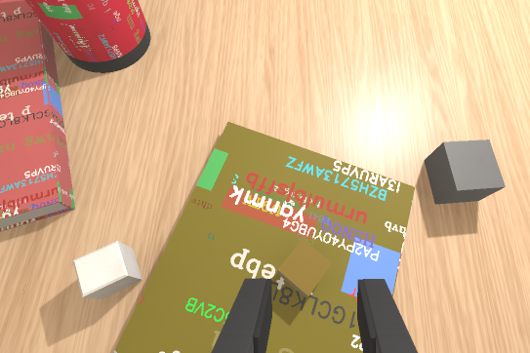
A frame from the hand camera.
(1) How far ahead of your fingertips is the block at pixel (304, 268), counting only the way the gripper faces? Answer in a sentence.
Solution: The approach depth from the fingertips to the block at pixel (304, 268) is about 9.6cm.
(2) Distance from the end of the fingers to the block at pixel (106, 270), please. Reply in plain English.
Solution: Straight-line range from the fingertips to the block at pixel (106, 270): 14.9cm.
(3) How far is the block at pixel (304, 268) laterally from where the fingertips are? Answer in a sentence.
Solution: The sideways correction needed to align the end effector with the block at pixel (304, 268) is 0.6cm to the left.
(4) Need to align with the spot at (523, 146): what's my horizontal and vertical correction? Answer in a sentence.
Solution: Aligning the claw with the spot at (523, 146) in the gripper's own frame takes 17.9cm to the right and 1.4cm up.
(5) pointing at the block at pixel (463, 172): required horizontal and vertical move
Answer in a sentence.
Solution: Aiming the tool tip at the block at pixel (463, 172) without moving forward requires 10.4cm to the right and 0.8cm up.
